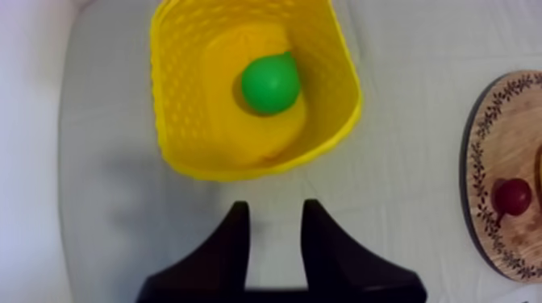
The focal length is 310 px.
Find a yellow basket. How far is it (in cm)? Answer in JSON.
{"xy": [173, 121], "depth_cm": 30.2}
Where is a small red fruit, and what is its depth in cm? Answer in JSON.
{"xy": [512, 197], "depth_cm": 30.7}
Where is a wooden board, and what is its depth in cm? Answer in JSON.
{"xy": [484, 153], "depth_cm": 34.6}
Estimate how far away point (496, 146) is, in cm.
34.7
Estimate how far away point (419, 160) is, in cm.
36.6
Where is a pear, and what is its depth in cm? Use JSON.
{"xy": [270, 83], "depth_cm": 33.7}
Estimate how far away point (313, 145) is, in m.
0.28
